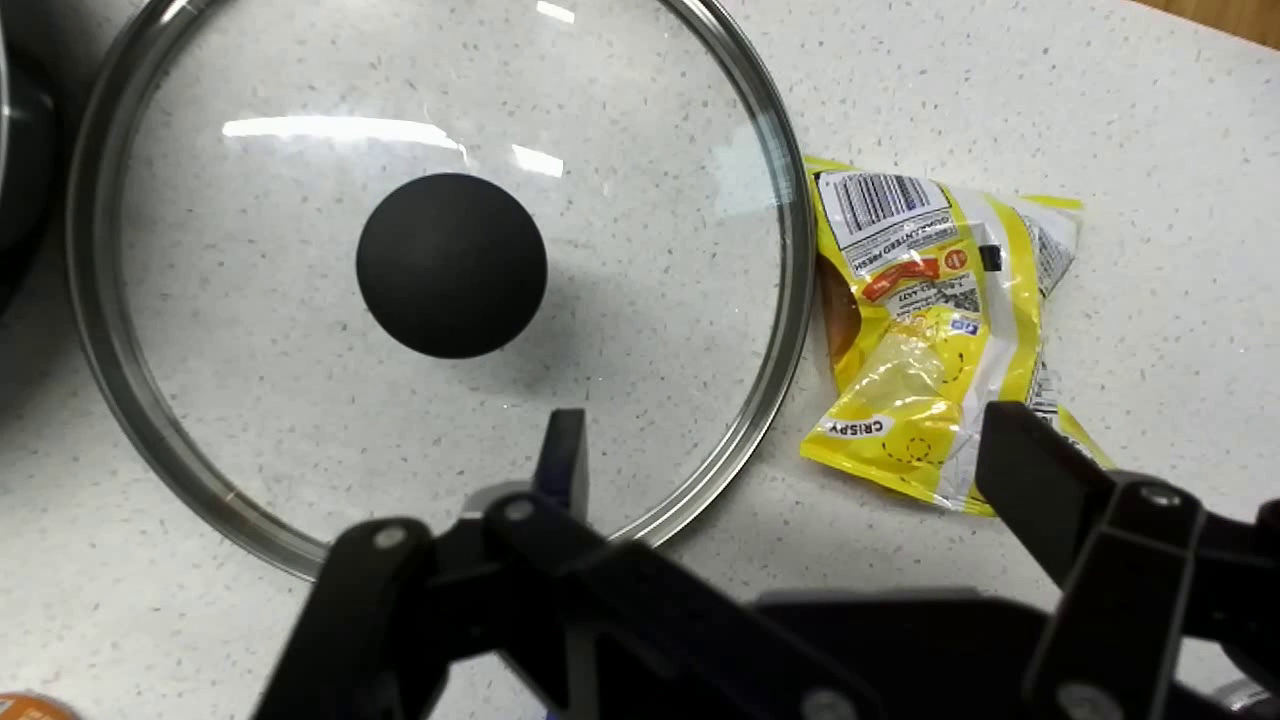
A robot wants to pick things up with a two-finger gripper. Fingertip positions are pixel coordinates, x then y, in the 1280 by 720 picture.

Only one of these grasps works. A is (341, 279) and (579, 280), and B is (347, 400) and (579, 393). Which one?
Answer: A

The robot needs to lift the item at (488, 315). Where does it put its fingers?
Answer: [[435, 150], [488, 372]]

